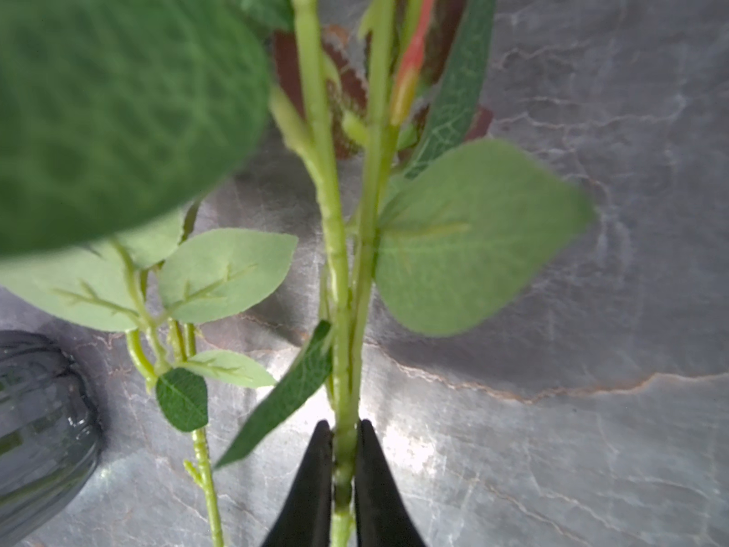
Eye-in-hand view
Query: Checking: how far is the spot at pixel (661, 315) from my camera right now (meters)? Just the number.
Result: 0.088
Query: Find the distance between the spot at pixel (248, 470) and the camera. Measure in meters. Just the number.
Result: 0.140
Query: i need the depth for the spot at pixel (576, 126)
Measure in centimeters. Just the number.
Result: 8.3
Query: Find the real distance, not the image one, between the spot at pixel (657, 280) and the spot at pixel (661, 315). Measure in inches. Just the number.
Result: 0.4
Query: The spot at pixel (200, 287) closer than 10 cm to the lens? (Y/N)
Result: Y
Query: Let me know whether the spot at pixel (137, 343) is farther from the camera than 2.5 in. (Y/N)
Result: Y
